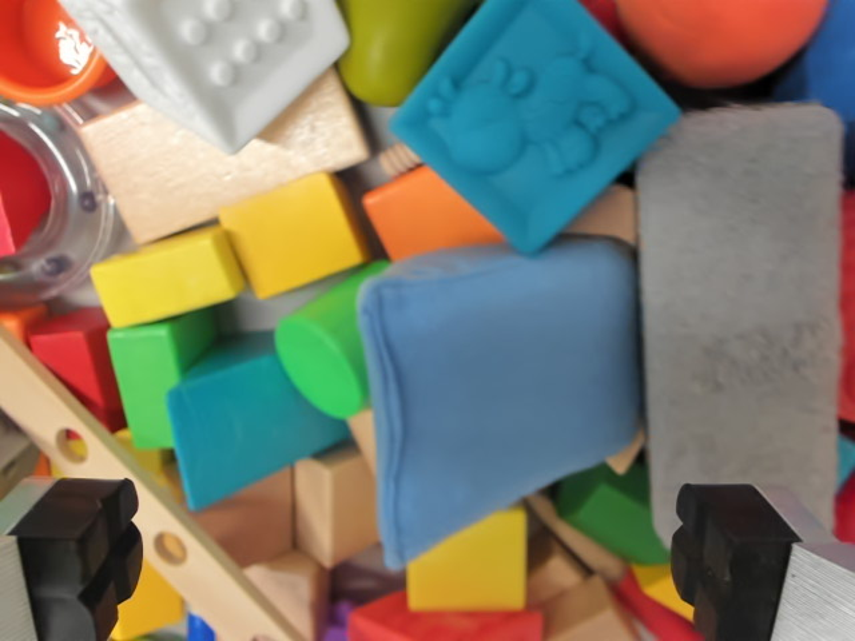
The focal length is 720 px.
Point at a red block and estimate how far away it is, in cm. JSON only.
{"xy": [384, 620], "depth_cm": 25.1}
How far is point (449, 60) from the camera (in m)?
0.177
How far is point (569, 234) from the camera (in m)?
0.213
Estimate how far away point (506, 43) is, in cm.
17.5
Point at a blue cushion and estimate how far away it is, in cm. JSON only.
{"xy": [502, 353], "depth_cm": 19.0}
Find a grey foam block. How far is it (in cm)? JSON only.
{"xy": [740, 187], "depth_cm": 18.3}
